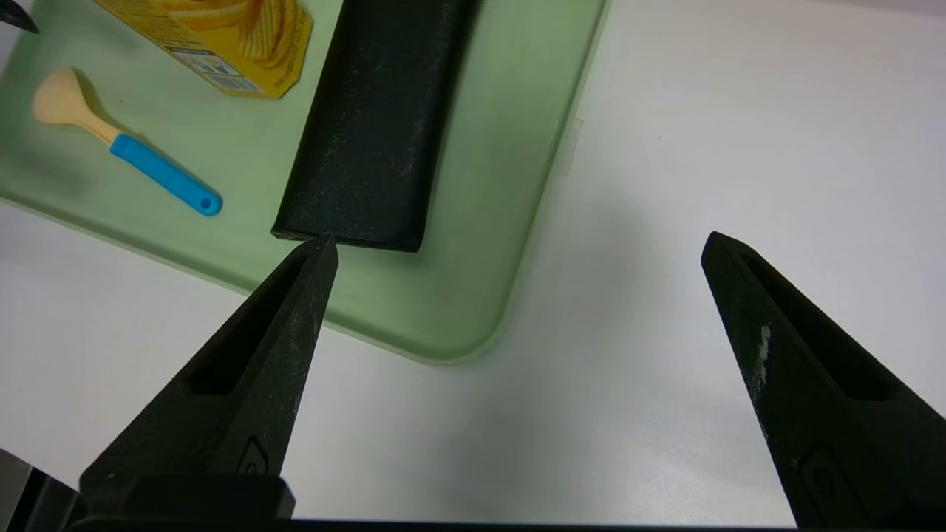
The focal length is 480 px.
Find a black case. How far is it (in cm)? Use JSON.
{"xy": [356, 198], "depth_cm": 22.3}
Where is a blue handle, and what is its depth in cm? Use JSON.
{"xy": [156, 167], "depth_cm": 28.0}
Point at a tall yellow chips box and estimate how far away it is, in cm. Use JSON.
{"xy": [238, 39], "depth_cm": 23.7}
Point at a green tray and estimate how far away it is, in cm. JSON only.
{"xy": [418, 301], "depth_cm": 24.6}
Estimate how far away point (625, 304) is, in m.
0.226
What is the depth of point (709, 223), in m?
0.223
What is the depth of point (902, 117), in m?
0.213
